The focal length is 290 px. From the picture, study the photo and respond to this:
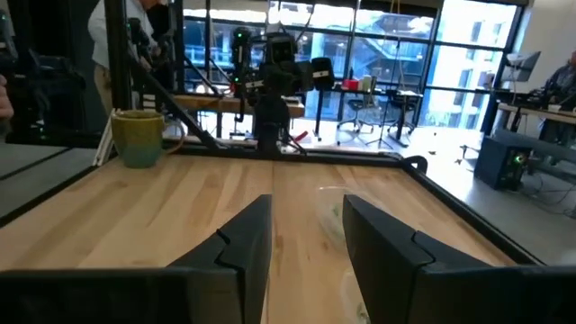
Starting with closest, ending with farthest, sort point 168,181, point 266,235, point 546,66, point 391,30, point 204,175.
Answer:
point 266,235, point 168,181, point 204,175, point 546,66, point 391,30

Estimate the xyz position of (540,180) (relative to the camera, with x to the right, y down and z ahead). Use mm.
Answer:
(2735, 219, 3125)

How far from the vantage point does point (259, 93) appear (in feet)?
1.89

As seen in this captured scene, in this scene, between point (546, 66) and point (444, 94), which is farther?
point (444, 94)

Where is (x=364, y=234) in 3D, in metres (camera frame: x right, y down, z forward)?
(0.023, 0.021, 0.085)

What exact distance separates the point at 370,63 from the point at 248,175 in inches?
168.95

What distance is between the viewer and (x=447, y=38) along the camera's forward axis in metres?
4.41

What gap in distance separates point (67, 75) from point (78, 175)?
0.42m

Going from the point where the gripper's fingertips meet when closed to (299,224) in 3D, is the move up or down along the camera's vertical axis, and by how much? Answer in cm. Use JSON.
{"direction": "down", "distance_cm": 8.5}

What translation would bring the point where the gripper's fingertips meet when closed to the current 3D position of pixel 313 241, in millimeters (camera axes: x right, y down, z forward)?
(29, 101, 322)

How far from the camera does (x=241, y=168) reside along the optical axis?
0.69 metres

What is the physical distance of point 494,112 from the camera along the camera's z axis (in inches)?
157.74

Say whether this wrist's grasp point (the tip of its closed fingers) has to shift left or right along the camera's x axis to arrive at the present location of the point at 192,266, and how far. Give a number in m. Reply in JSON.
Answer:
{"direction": "left", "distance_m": 0.029}

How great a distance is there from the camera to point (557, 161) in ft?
9.95

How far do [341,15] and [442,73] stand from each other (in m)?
1.80

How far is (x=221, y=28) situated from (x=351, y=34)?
6.199ft

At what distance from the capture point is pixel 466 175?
11.581ft

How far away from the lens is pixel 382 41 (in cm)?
437.9

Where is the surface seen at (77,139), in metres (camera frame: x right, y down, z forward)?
(-0.531, -0.054, 0.740)

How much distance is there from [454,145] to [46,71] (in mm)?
4741

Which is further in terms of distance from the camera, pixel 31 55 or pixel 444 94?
pixel 444 94

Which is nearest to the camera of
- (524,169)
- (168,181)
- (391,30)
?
(168,181)

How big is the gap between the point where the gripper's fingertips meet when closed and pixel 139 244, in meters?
0.36

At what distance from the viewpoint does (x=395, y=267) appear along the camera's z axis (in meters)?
0.07

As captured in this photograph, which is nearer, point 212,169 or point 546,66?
point 212,169

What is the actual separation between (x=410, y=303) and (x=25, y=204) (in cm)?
58.2

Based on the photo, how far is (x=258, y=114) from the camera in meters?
0.73
